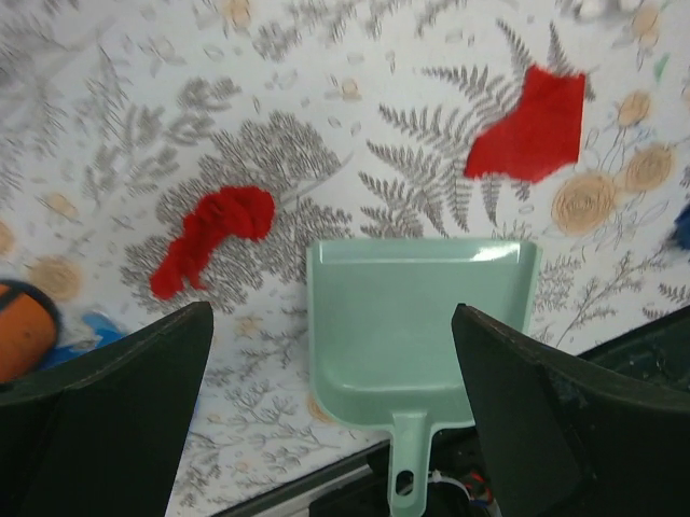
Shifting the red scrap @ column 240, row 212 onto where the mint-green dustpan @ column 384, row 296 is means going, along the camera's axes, 3.2 inches right, 1.9 inches down and 2.2 inches forward.
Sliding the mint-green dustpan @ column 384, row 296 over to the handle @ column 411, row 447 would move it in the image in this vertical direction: down.
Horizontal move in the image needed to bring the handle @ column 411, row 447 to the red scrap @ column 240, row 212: left.
